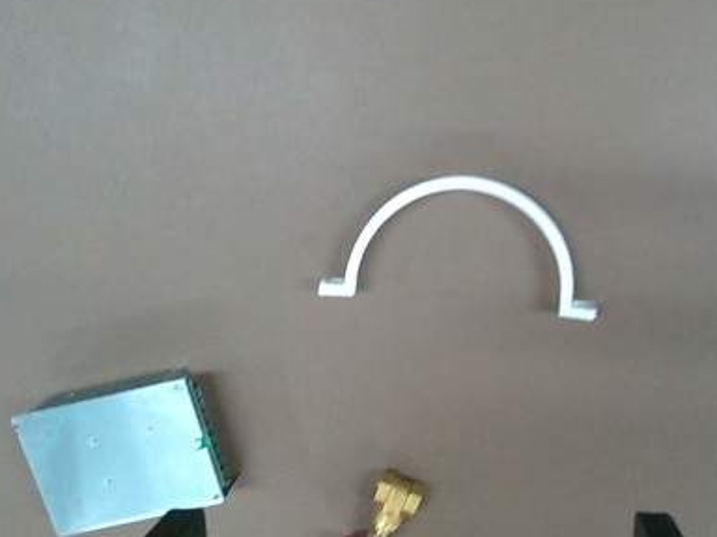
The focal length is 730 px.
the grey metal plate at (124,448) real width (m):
0.137
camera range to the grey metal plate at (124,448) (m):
0.519
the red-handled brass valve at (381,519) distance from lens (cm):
54.9
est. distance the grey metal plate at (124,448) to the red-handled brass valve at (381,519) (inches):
7.7
